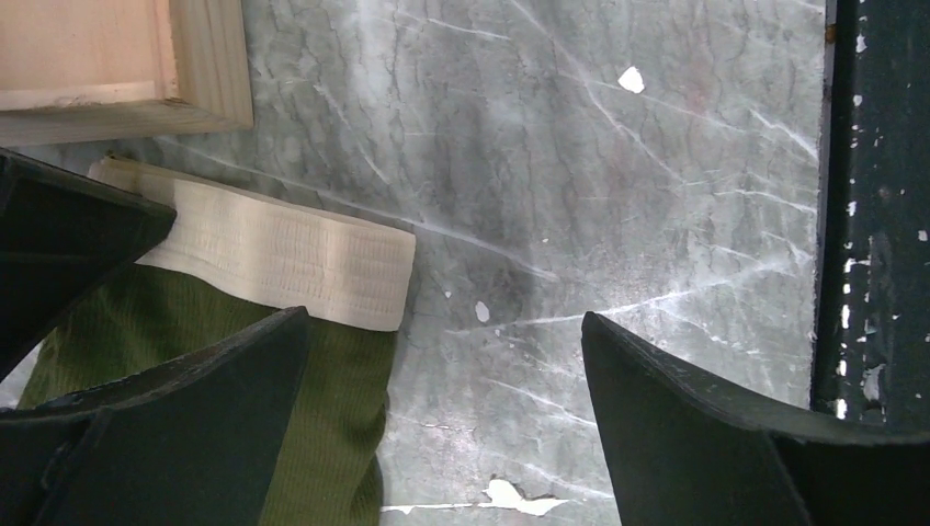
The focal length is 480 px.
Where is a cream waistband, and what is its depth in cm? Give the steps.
Pixel: (285, 254)
Opposite edges: (232, 295), (259, 194)
Apparent size = sqrt((259 - 232)^2 + (295 - 194)^2) = 105 px
Actual size ≈ 4.2 cm
Depth = focal length * actual size / apparent size = 480 * 4.2 / 105 = 19.2 cm
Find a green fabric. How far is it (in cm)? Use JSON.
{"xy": [156, 315], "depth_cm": 18.5}
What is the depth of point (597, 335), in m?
0.132
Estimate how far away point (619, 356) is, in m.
0.114
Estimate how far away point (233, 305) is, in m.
0.187
